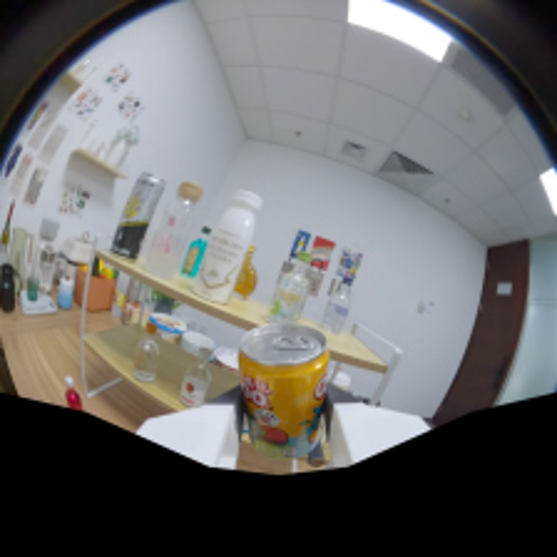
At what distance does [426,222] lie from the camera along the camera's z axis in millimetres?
2004

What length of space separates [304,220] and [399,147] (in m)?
1.197

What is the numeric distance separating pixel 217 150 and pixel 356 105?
1327 mm

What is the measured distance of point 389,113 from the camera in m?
1.089

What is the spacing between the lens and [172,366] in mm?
354

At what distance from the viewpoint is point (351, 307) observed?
2.037 m

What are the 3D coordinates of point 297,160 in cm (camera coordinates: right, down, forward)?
(20.2, -131.1, 211.9)

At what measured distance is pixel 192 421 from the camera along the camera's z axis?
72 mm

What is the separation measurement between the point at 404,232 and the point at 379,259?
45.2cm

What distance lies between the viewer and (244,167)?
215.1 cm

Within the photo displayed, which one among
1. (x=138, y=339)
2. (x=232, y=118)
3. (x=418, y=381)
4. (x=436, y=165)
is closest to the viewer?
(x=138, y=339)

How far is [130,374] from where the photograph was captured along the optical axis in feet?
0.864

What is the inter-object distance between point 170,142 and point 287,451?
5.398ft

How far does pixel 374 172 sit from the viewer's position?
2.009 meters

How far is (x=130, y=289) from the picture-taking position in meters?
0.697

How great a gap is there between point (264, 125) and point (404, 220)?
1801mm

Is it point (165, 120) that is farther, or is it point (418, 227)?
point (418, 227)

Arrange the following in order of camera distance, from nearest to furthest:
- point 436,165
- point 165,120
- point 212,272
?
point 212,272
point 165,120
point 436,165

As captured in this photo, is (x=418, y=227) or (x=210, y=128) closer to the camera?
(x=210, y=128)

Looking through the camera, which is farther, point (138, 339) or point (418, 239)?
point (418, 239)

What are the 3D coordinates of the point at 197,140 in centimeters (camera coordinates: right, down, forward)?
(-65.5, -113.2, 140.1)

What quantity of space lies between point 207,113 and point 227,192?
95.5 centimetres

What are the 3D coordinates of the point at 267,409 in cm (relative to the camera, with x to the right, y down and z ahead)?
(-0.6, 6.4, 9.5)
